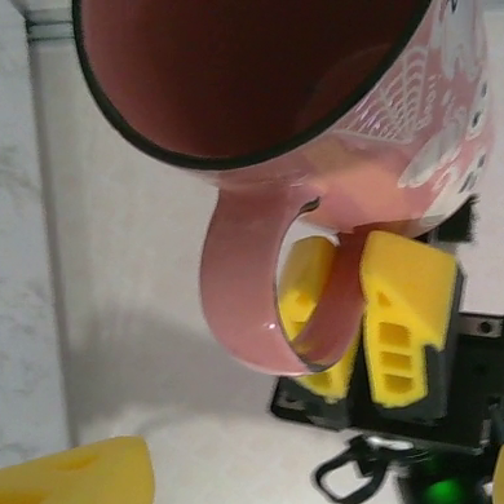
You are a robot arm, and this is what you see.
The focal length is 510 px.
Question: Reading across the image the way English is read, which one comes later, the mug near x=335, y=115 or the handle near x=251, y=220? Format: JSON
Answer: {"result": "the mug"}

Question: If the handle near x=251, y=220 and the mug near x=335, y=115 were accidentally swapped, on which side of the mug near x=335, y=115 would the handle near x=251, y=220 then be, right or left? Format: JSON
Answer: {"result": "right"}

